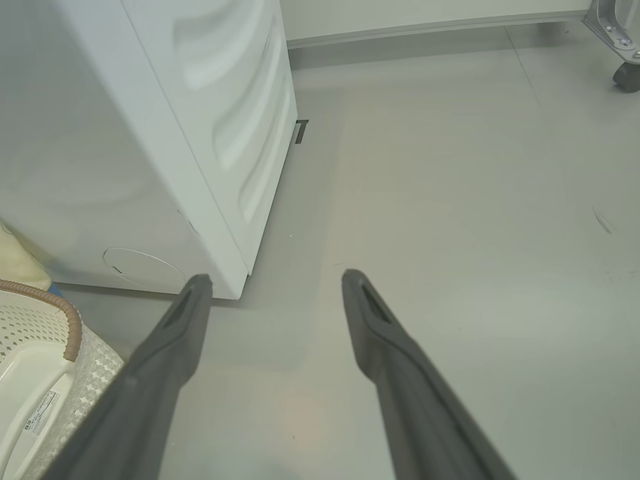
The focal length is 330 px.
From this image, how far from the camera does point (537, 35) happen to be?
819 mm

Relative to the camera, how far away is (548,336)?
400 mm

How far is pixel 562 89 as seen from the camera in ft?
2.238

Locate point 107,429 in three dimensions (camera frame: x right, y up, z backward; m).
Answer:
(-0.039, -0.036, -0.056)

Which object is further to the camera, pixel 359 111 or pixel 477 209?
pixel 359 111

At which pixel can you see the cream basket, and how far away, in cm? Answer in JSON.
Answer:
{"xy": [19, 290], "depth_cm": 32.3}

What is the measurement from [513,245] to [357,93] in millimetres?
474

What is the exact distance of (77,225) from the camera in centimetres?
31.9

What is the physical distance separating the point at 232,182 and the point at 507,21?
0.737 meters

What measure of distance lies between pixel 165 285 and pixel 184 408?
153 millimetres

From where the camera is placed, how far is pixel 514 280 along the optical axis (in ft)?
1.464

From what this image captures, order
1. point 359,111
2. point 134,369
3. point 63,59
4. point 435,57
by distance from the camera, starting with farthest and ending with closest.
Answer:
point 435,57, point 359,111, point 63,59, point 134,369

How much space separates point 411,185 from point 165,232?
0.403 metres

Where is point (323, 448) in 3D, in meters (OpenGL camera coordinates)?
(0.003, -0.216, -0.342)

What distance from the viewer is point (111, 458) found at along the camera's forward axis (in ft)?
0.175

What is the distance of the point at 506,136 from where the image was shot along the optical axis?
616mm

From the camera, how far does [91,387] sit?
0.991 feet

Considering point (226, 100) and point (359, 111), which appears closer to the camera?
point (226, 100)

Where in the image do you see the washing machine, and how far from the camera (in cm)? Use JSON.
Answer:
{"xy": [119, 134], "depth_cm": 21.5}
